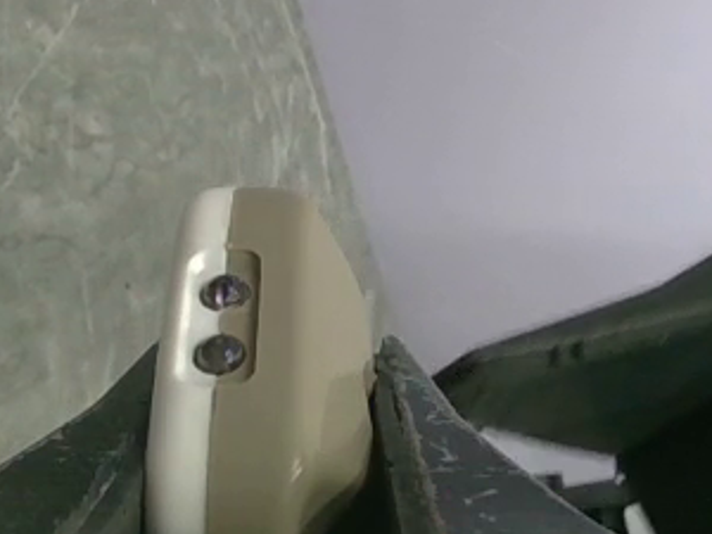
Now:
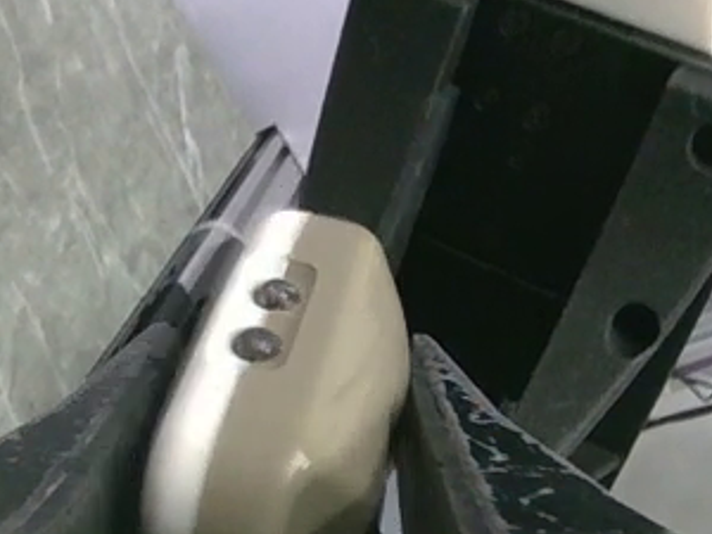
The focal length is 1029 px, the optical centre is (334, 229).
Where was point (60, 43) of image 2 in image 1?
hidden
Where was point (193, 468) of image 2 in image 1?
moved
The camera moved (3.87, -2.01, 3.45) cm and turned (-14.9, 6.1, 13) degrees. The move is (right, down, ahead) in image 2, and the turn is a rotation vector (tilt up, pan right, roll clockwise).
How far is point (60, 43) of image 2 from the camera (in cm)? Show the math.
Match in image 1: hidden, so can't triangulate
Depth by eye ≈ 54.4 cm
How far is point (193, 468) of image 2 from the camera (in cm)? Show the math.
Match in image 1: it moved, so can't triangulate
Depth by eye ≈ 10.0 cm
